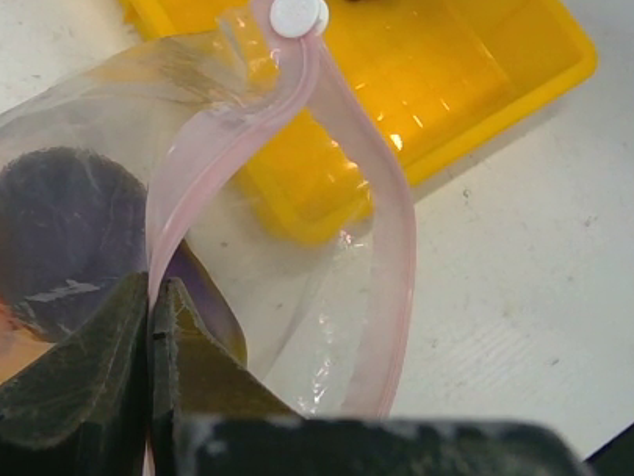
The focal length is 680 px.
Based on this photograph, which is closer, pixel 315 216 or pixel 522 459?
pixel 522 459

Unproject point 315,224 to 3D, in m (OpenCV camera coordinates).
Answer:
(-0.003, -0.008, 0.385)

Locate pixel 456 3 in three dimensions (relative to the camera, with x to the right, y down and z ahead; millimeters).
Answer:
(97, -169, 511)

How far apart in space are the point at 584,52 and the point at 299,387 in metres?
0.277

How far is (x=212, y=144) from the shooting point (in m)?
0.149

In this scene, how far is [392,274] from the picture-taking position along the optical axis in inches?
9.87

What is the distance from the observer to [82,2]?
0.423 meters

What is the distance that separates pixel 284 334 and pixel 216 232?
0.074 m

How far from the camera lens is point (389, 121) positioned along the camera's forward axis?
0.474 metres

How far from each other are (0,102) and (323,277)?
0.229 metres

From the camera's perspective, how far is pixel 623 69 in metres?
0.557

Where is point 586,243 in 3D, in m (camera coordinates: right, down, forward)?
(0.178, 0.003, 0.504)

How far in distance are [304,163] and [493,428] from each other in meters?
0.412

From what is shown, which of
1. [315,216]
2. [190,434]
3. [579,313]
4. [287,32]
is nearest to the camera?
[190,434]

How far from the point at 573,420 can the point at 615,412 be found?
3.1 centimetres

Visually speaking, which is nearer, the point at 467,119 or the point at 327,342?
the point at 327,342

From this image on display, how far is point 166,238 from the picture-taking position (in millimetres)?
137

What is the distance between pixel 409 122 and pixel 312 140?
7.3cm

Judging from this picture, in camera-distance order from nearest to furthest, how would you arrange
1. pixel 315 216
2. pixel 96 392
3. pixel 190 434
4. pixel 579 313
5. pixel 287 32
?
pixel 190 434
pixel 96 392
pixel 287 32
pixel 315 216
pixel 579 313

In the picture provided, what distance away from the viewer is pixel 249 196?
0.420m

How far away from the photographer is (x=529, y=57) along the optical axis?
49.0 cm

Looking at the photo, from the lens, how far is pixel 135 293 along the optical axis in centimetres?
12.5
